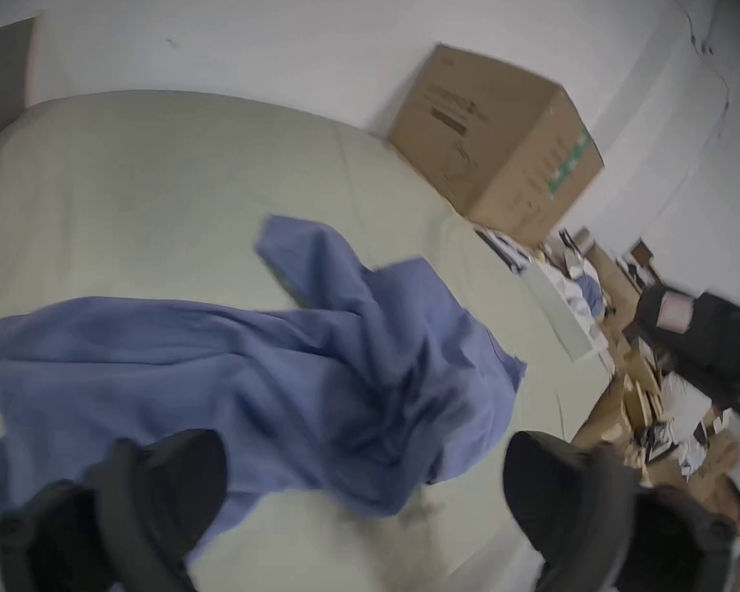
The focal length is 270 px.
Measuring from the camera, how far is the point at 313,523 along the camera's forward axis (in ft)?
0.484

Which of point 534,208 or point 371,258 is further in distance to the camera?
point 534,208

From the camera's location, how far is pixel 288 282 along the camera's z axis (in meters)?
0.285

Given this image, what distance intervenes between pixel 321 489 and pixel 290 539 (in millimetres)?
46

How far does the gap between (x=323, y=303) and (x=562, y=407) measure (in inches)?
17.62

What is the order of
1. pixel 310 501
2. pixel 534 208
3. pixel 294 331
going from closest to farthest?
pixel 310 501
pixel 294 331
pixel 534 208

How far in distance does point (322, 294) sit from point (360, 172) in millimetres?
446

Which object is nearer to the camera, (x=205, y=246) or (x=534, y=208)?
(x=205, y=246)

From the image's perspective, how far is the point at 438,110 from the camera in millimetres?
832

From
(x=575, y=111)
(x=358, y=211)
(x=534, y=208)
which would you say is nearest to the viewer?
(x=358, y=211)

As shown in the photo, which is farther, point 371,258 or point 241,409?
point 371,258

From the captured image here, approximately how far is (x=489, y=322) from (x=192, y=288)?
0.422 metres

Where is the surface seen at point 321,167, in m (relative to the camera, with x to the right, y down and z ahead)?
(-0.099, -0.268, 0.527)

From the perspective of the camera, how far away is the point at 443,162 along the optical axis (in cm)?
82.8

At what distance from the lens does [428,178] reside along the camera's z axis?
2.905 ft

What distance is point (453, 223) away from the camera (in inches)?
25.94

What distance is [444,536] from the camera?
0.175 meters

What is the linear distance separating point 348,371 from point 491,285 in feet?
1.369

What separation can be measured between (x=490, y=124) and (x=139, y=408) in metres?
0.941

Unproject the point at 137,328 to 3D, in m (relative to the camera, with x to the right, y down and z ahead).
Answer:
(-0.185, 0.024, 0.166)

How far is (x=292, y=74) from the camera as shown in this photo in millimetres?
736

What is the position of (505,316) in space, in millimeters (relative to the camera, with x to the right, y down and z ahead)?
(254, 37, 473)

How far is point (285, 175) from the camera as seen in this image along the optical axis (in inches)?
17.26
